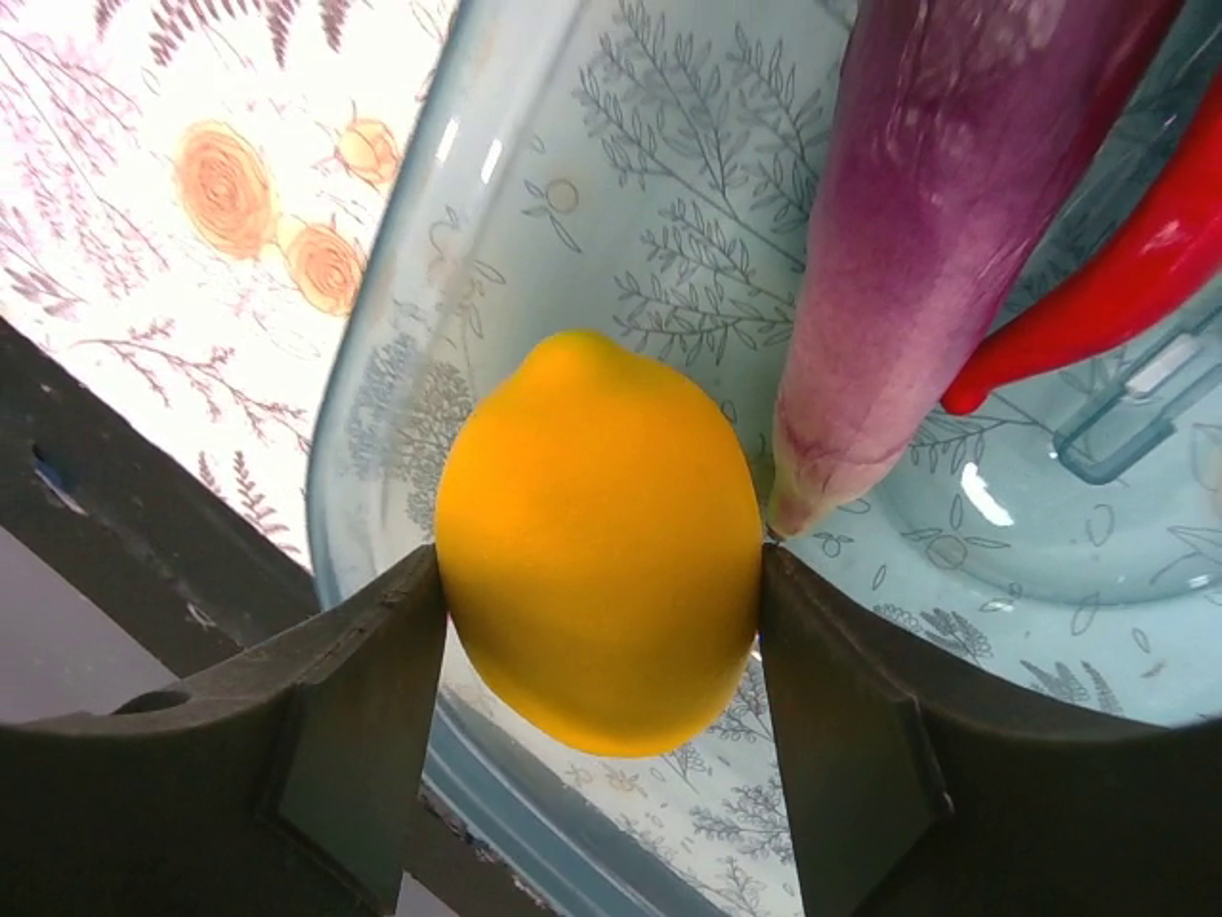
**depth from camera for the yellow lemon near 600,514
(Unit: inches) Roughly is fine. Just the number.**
5

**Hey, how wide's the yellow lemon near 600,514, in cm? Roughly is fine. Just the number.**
6

